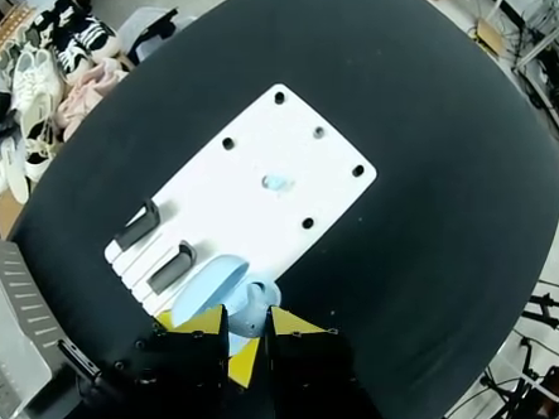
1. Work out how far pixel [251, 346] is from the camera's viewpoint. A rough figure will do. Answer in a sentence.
In camera coordinates, pixel [251, 346] has a depth of 12 cm.
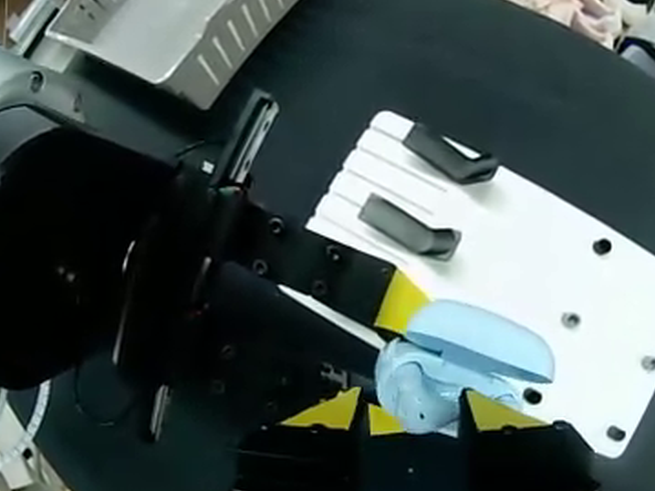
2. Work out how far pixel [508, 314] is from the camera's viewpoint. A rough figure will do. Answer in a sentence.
In camera coordinates, pixel [508, 314] has a depth of 24 cm.
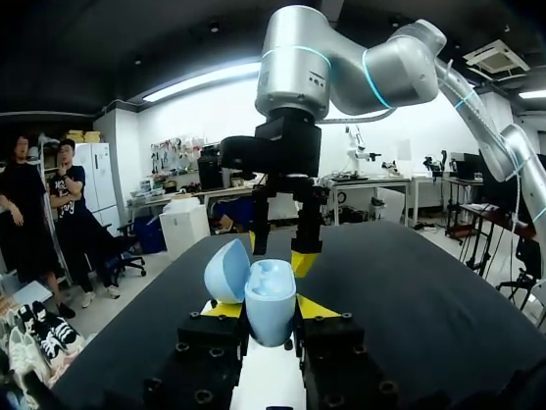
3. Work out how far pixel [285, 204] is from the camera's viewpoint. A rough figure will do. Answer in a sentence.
In camera coordinates, pixel [285, 204] has a depth of 316 cm.
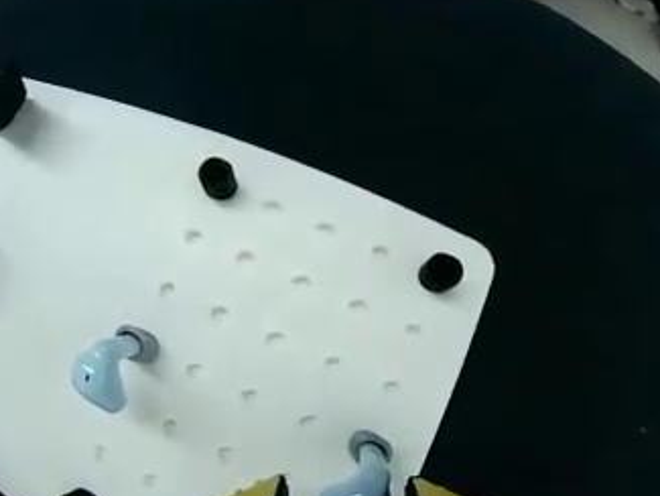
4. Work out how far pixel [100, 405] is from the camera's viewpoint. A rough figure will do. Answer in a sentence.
In camera coordinates, pixel [100, 405] has a depth of 9 cm.
